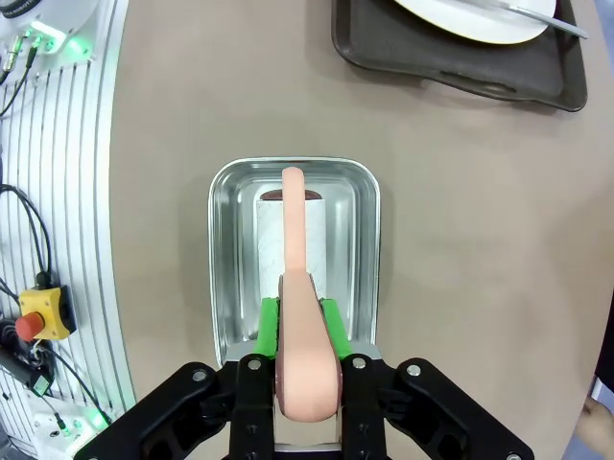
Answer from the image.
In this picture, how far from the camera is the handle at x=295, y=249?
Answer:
It's 15.9 cm away.
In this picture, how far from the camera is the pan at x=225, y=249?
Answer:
It's 28.1 cm away.
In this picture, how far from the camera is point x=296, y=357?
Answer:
It's 10.0 cm away.
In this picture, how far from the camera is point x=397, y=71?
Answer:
It's 26.8 cm away.
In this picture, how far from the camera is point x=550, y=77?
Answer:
It's 28.7 cm away.
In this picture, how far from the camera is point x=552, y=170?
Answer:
It's 30.5 cm away.
